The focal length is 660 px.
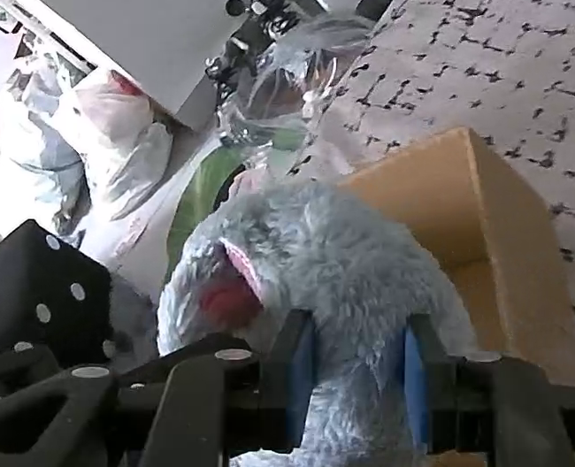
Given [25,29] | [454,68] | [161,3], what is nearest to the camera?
[454,68]

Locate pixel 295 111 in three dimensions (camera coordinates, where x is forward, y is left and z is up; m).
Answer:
(1.184, -0.012, 0.219)

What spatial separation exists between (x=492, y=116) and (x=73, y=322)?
1022mm

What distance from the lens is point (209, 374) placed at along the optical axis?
3.66 inches

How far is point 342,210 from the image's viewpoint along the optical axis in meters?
0.154

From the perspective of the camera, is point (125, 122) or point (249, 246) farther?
point (125, 122)

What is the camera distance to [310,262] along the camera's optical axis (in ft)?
0.490

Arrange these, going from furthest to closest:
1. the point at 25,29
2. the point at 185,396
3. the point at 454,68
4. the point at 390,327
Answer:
the point at 25,29 > the point at 454,68 > the point at 390,327 > the point at 185,396

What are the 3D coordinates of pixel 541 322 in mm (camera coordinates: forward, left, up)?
(231, -93, -34)

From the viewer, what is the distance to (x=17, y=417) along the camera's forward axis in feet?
0.268

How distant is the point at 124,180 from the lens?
55.08 inches

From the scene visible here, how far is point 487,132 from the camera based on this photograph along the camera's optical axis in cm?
36.3

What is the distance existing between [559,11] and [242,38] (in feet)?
3.290

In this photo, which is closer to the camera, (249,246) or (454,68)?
(249,246)

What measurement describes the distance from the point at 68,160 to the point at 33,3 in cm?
42.4

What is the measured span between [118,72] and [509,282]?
1.268 metres

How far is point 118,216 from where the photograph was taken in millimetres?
1454

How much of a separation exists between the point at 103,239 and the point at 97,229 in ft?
0.140

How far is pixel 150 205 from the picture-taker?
141.5 centimetres

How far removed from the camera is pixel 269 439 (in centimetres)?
9.7

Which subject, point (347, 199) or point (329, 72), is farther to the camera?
point (329, 72)

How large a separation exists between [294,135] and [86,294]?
0.521 metres

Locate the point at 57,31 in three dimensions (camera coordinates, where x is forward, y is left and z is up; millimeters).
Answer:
(1303, 497, 416)
